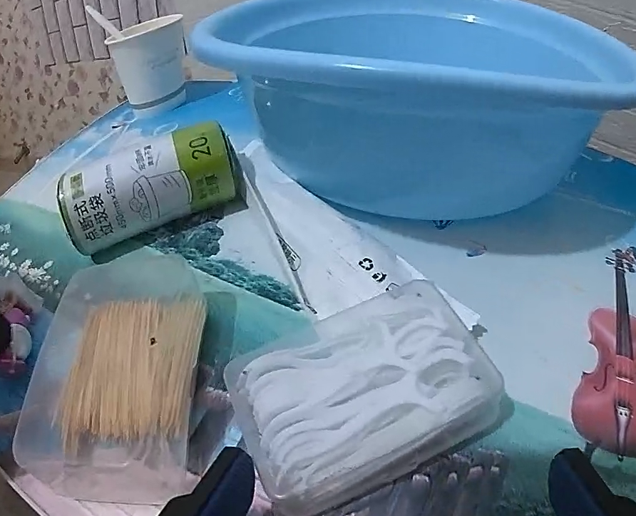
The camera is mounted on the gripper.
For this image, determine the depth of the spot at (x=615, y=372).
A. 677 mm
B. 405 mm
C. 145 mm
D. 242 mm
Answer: C
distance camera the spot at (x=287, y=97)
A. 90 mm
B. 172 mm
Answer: B
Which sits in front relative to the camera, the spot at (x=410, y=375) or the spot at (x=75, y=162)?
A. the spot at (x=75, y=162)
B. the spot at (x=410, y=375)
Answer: B
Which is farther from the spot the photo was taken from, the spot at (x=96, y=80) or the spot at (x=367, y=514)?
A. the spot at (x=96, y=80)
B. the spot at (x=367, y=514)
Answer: A
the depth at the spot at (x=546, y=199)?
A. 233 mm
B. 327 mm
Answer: A
